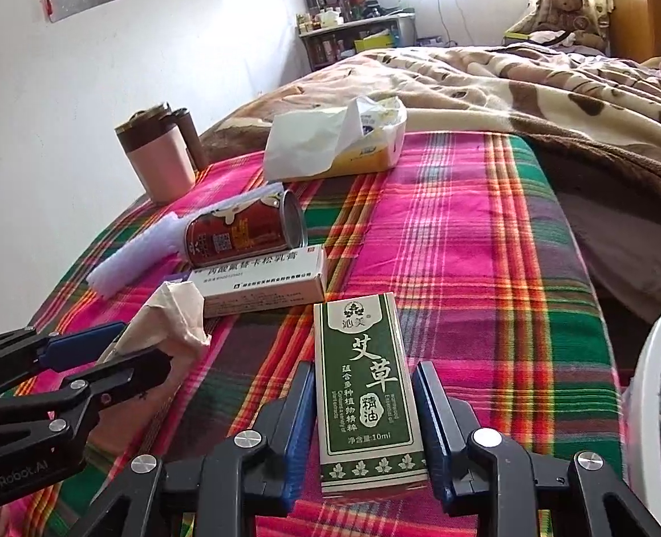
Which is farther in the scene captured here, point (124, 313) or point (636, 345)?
point (636, 345)

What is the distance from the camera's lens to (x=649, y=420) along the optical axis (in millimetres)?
97

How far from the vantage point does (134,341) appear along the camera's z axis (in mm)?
139

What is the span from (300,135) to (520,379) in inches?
11.85

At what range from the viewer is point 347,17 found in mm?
2075

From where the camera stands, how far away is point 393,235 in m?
0.256

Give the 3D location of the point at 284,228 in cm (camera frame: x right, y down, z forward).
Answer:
(-3.1, -2.7, 23.3)

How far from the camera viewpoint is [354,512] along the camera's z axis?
12.1cm

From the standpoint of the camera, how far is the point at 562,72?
22.87 inches

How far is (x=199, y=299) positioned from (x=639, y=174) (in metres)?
0.478

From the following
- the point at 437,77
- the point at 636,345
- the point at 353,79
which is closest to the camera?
the point at 636,345

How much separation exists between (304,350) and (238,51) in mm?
1968

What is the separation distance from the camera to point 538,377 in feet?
0.465

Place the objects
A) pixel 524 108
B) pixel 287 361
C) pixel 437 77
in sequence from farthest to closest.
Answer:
1. pixel 437 77
2. pixel 524 108
3. pixel 287 361

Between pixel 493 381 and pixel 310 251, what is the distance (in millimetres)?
138

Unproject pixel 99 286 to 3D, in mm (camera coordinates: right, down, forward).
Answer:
(-223, 14, 286)

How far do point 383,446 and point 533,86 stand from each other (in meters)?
0.770

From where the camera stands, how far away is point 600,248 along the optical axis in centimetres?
36.2

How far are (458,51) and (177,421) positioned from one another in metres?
1.325

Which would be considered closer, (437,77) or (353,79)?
(437,77)

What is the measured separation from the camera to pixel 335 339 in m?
0.116

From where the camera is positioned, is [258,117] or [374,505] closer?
[374,505]

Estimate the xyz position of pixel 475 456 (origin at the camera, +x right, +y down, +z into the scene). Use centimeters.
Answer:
(3.3, 4.4, 6.8)
